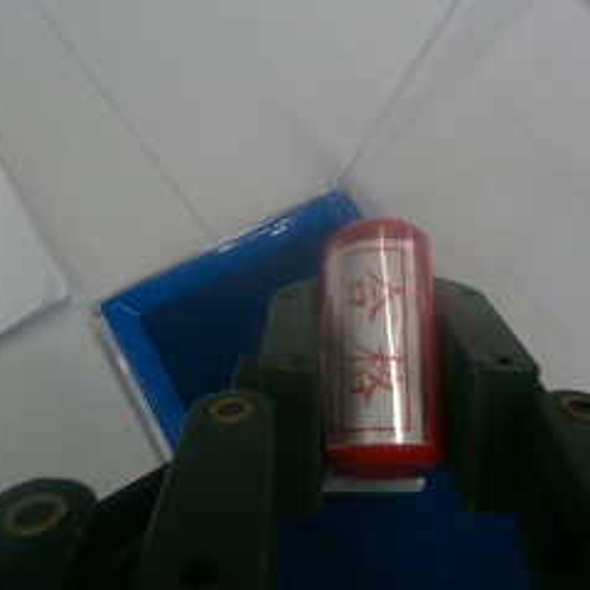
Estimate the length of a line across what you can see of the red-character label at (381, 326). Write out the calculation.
True span ≈ 4.4 cm
Opposite edges: (381, 220), (381, 478)
Apparent span = 478 - 220 = 258 px
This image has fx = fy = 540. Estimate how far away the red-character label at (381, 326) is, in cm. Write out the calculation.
Distance = focal length · true span / apparent span = 540 · 4.4 / 258 = 9.2 cm
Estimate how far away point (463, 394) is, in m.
0.08
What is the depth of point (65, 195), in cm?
18.2
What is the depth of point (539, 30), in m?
0.24
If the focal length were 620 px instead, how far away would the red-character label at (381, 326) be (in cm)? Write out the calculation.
Distance = focal length · true span / apparent span = 620 · 4.4 / 258 = 10.6 cm
